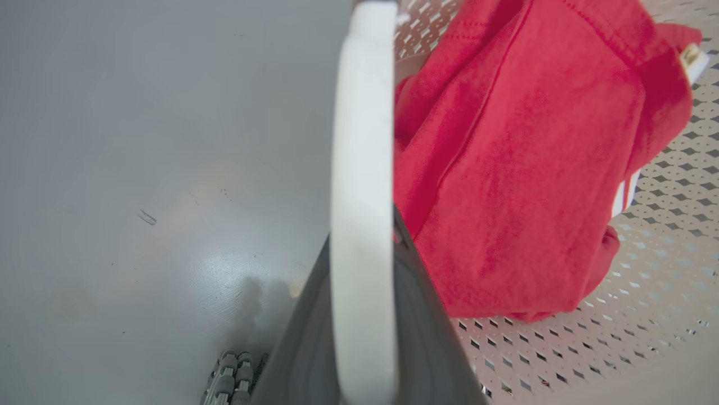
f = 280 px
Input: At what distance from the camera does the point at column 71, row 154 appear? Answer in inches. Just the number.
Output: 11.9
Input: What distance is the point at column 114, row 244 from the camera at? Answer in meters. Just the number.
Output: 0.330
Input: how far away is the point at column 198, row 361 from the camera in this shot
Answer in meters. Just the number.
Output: 0.386
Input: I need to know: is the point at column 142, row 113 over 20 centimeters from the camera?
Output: Yes.
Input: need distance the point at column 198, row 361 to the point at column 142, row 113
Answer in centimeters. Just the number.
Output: 34.5
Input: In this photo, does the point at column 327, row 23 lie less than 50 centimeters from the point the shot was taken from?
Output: Yes.
